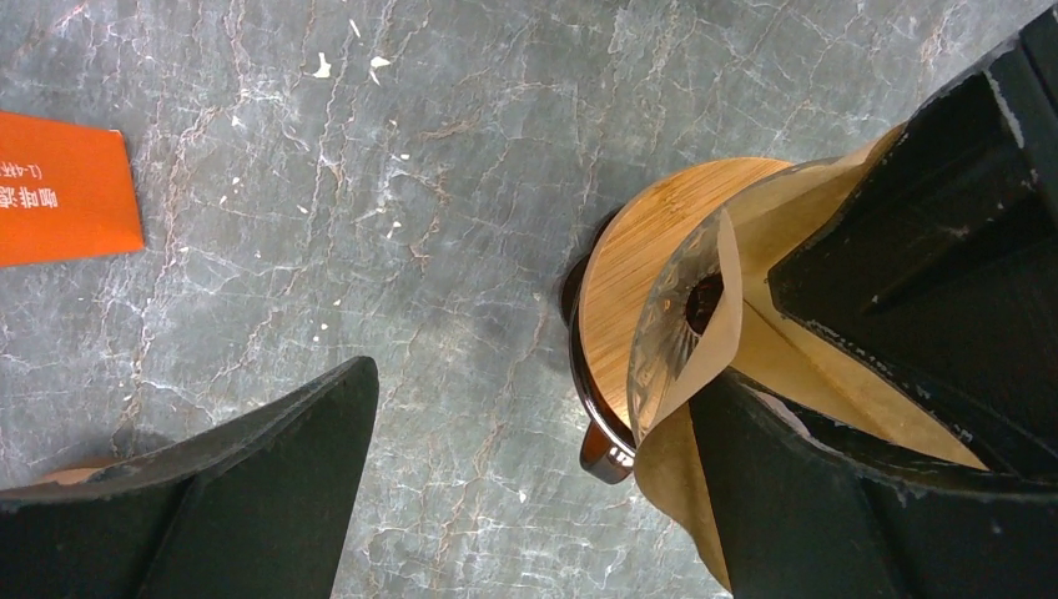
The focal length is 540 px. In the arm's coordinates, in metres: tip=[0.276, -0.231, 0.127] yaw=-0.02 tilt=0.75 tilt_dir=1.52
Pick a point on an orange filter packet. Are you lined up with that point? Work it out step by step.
Orange filter packet: at (67, 194)
Where the gripper would land if lowered vertically: (525, 308)
Offset right in the image ≈ -0.170 m
Offset up in the image ≈ 0.053 m
Image right, in the arm's axes = (cos(yaw), sin(yaw)) = (cos(-0.02), sin(-0.02)) = (1.000, -0.020)
Image up, in the arm's axes = (-sin(yaw), cos(yaw)) = (0.020, 1.000)
Move = offset right × image right + offset up × image up = -0.170 × (1.000, -0.020) + 0.053 × (0.020, 1.000) = (-0.169, 0.056) m
New position = tip + move = (0.276, -0.231) + (-0.169, 0.056) = (0.107, -0.175) m
Distance to move = √((-0.169)² + 0.056²) = 0.178 m
Lined up (within 0.02 m)? 0.178 ≥ 0.02, so no
